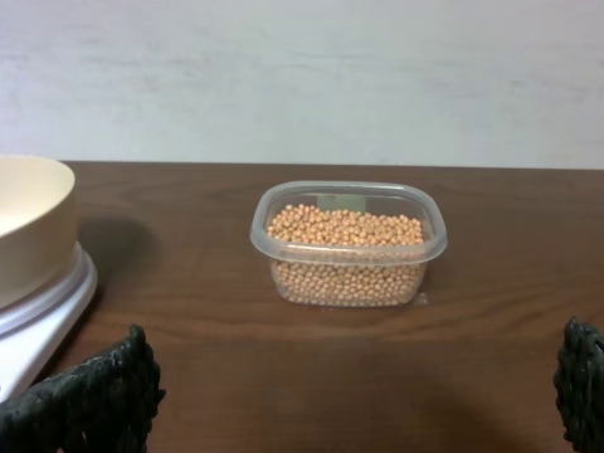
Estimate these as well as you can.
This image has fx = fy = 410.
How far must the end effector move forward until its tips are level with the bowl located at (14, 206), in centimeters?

24.8 cm

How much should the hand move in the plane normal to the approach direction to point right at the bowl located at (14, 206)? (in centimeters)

29.0 cm left and 5.9 cm down

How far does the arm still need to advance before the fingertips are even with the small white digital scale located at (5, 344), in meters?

0.143 m

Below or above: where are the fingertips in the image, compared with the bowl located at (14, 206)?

Below

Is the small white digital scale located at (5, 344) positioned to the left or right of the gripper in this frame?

Left

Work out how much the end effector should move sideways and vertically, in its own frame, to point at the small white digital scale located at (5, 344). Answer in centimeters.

23.5 cm left and 11.8 cm down

